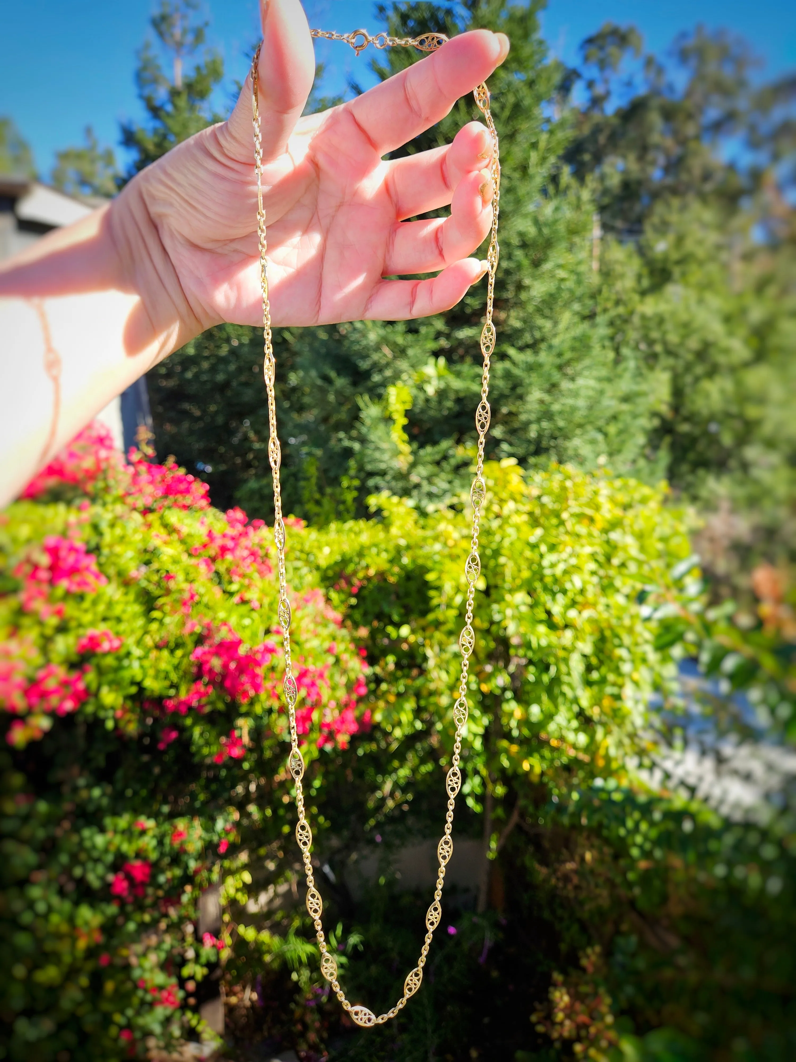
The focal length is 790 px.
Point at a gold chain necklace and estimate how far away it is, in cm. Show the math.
Pixel: (475, 543)
Edge pixels: (371, 1026), (385, 37)
Apparent size = √((385 - 371)² + (1026 - 37)²) = 989 px
True size ≈ 39.0 cm
Distance from the camera = focal length × true size / apparent size = 790 × 39.0 / 989 = 31.2 cm
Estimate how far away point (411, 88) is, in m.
0.26
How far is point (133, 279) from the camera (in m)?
0.30
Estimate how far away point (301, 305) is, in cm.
31.9
